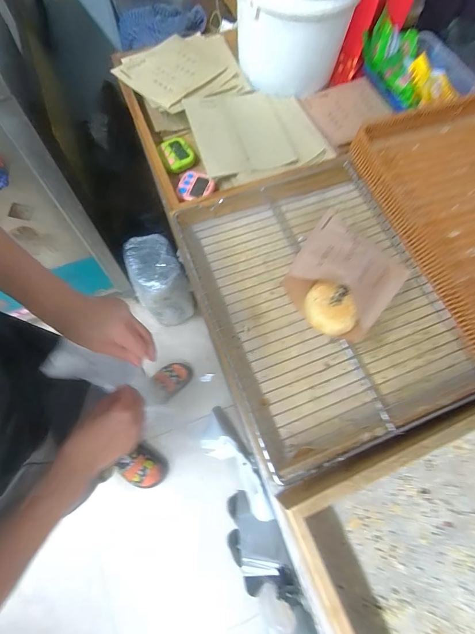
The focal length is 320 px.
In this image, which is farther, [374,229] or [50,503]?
[374,229]

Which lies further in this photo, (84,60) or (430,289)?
(84,60)

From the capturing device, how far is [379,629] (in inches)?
13.74

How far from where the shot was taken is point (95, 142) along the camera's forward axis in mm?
1537

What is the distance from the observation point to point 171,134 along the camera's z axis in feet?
2.063

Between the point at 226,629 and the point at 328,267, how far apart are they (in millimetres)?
1260

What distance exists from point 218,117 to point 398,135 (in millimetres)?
316

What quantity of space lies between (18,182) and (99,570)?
1253 millimetres

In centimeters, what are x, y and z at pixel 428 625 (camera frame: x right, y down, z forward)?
(20.8, 33.5, 35.2)

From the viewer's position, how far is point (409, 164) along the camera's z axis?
522 millimetres

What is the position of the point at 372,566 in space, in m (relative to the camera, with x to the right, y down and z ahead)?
(0.155, 0.286, 0.371)

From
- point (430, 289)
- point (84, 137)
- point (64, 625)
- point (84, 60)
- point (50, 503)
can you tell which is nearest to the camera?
point (50, 503)

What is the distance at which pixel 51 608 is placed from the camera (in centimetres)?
102.9

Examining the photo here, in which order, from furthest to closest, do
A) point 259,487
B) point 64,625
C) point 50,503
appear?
point 64,625
point 259,487
point 50,503

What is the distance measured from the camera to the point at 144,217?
1.172m

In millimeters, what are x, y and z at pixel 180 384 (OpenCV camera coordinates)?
(-214, 251, 1213)

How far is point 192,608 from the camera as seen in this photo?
108.3 cm

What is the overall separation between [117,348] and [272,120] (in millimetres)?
497

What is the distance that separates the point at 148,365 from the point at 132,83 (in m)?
0.961

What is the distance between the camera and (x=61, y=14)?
1.274 meters

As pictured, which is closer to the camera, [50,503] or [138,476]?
[50,503]

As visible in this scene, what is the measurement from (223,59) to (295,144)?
0.253 meters

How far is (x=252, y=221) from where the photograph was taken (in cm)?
50.1
